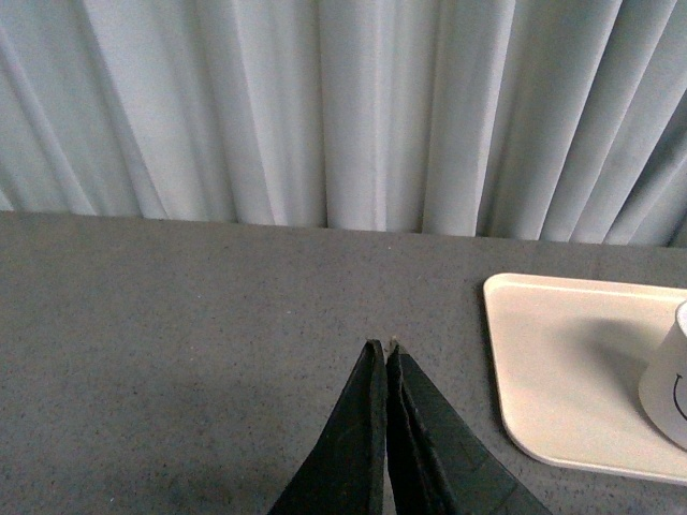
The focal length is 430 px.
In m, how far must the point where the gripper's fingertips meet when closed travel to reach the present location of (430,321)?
0.337

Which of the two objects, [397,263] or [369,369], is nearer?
[369,369]

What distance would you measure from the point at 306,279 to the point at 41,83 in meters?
0.391

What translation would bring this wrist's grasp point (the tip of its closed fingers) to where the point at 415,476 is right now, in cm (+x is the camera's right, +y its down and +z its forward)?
(0.3, 1.4, -3.1)

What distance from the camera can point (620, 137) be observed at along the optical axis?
45.4cm

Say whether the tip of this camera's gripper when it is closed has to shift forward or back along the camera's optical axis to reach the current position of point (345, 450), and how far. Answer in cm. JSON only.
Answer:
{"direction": "back", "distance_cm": 3.6}

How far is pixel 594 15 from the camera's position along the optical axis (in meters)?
0.387

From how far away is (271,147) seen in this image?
20.77 inches

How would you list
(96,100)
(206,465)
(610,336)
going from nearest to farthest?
(206,465), (610,336), (96,100)

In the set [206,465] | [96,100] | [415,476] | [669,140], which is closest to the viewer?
[415,476]

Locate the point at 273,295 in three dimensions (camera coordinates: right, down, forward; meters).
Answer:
(-0.076, 0.034, 0.465)

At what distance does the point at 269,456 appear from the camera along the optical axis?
11.93 inches

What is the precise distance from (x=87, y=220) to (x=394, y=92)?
474 mm

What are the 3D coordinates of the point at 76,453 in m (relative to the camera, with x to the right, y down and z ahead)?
(-0.192, 0.137, 0.306)

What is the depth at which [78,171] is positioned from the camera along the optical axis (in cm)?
57.9

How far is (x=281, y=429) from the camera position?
322 mm

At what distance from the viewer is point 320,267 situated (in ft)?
1.680

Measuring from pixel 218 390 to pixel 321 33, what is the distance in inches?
14.47

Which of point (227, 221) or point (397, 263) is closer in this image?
point (397, 263)

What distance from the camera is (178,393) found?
1.153 feet

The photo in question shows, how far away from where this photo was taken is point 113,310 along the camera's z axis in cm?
44.3

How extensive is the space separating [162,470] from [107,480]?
36mm

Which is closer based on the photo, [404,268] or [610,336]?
[610,336]

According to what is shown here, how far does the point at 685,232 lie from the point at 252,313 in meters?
0.551

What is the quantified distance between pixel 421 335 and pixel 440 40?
309 mm

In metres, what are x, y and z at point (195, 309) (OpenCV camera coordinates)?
(-0.153, 0.048, 0.446)

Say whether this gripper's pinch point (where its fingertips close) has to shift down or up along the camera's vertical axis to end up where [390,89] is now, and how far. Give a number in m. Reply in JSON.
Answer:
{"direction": "up", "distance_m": 0.220}
